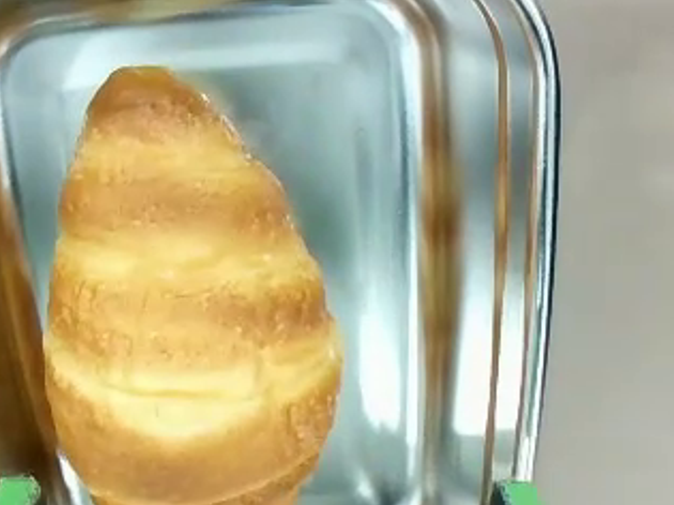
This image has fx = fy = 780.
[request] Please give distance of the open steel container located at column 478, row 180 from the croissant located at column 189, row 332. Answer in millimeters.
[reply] Approximately 69 millimeters.
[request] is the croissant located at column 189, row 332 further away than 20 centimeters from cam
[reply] Nope.
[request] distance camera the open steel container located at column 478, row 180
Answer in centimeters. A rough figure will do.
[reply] Estimated at 17 centimeters.
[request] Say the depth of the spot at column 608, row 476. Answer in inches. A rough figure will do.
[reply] 10 inches from the camera.
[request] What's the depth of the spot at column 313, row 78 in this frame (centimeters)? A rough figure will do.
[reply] About 18 centimeters.
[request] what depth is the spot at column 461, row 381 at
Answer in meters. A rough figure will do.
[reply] I'd estimate 0.19 meters.
